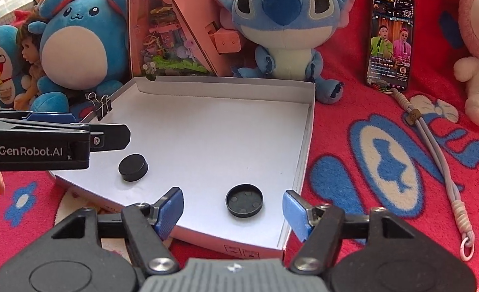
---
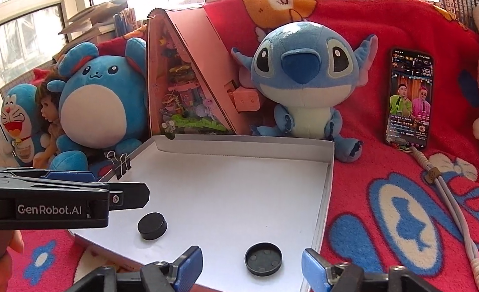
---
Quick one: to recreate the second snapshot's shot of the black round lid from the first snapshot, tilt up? yes
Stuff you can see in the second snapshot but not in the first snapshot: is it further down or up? up
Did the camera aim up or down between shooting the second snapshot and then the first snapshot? down
